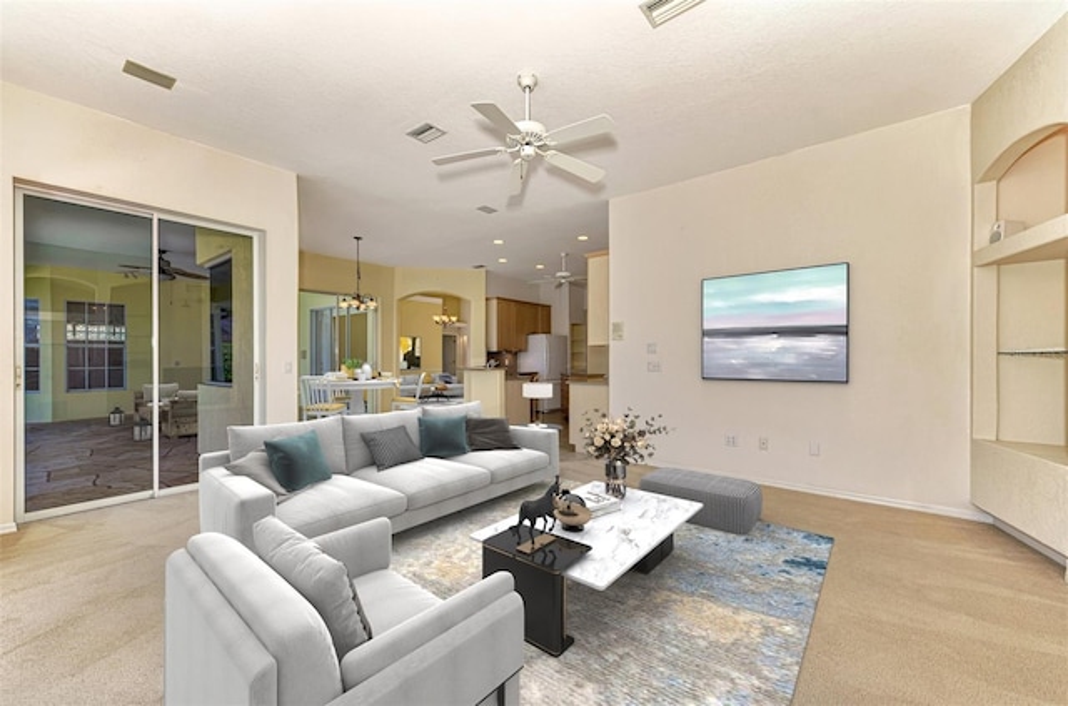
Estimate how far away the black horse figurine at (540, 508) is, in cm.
224.4
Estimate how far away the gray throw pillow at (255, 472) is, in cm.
283.8
